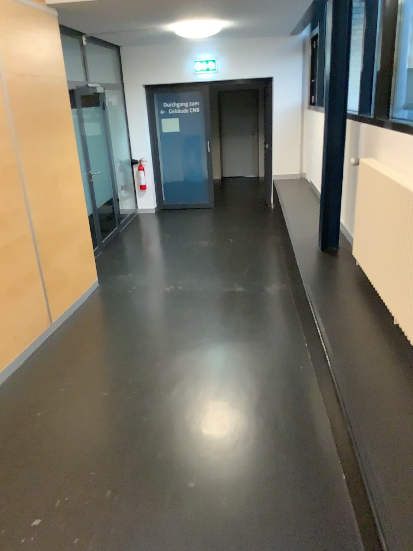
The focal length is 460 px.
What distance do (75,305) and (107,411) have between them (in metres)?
1.79

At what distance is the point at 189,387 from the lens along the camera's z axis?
281 centimetres

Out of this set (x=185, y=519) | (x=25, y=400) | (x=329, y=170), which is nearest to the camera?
(x=185, y=519)

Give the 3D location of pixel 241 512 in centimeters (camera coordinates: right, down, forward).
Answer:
(14, 99, 185)

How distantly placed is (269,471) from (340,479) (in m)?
0.32

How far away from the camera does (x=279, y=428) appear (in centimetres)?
238

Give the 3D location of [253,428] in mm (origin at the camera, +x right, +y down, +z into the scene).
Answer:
(253, 832, 2389)

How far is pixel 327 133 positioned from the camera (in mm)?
4195

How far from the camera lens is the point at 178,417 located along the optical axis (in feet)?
8.23

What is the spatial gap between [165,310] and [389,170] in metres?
2.19

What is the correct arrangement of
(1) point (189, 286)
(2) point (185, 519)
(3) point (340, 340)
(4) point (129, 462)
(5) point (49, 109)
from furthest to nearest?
1. (1) point (189, 286)
2. (5) point (49, 109)
3. (3) point (340, 340)
4. (4) point (129, 462)
5. (2) point (185, 519)

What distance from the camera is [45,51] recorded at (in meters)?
3.68

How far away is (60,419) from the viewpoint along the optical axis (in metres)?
2.54

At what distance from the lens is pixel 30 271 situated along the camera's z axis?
3363 millimetres

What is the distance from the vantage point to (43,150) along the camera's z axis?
366cm

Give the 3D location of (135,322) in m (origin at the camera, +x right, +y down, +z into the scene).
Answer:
(-0.59, 0.45, 3.84)

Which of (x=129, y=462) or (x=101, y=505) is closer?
(x=101, y=505)

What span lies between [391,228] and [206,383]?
1446 millimetres

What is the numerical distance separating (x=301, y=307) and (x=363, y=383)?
174 centimetres

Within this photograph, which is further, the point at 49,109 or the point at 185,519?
the point at 49,109

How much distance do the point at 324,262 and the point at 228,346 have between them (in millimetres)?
1106

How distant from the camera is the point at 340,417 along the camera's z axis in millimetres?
2016

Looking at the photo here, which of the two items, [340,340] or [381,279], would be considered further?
[381,279]
